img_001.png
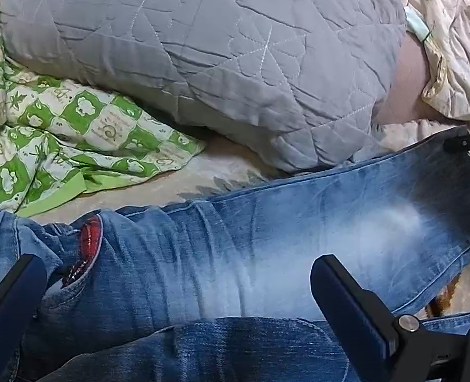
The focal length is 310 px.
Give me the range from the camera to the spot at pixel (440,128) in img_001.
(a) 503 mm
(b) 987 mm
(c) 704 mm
a
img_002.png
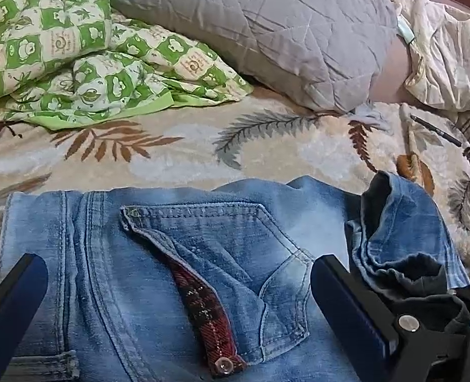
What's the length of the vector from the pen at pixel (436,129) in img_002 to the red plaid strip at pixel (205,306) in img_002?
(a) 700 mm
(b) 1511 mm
a
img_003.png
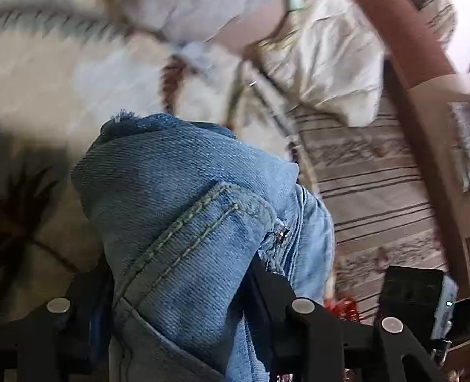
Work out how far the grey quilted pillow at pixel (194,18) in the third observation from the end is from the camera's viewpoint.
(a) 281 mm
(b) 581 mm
a
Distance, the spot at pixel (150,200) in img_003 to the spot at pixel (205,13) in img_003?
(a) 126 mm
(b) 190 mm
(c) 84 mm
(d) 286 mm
d
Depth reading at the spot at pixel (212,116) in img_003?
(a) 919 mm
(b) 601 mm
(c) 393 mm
c
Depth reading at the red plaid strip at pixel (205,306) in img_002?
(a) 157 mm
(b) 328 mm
a
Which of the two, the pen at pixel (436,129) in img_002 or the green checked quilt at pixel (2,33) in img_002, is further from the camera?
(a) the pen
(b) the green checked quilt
a
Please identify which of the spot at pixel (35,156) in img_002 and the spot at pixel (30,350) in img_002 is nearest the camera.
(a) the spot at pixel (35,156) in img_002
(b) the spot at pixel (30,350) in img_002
b
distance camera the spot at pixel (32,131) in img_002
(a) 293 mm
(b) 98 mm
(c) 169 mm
a
